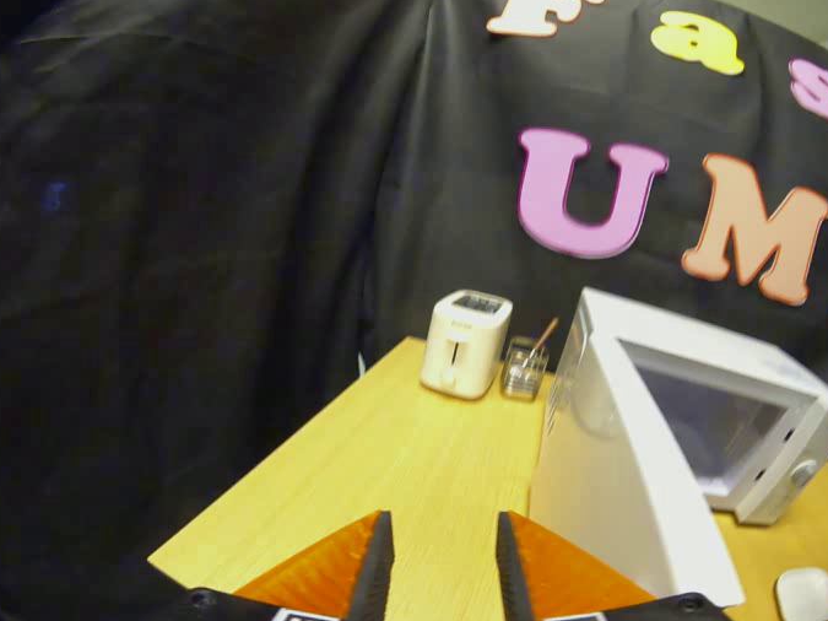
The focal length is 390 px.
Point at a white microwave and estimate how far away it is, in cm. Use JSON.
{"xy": [778, 437], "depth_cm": 37.6}
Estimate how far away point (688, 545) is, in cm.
12.7
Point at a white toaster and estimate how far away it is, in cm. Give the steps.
Location: (465, 345)
Opposite edges: (427, 333), (499, 353)
Size in pixels = √((499 - 427)² + (353 - 333)²) = 75 px
Physical size ≈ 12.8 cm
Distance from the camera = focal length · physical size / size in pixels = 390 · 12.8 / 75 = 66.6 cm
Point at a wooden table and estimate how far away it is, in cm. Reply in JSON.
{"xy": [404, 474], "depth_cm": 47.1}
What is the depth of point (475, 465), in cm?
51.5
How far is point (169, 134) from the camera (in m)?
0.311
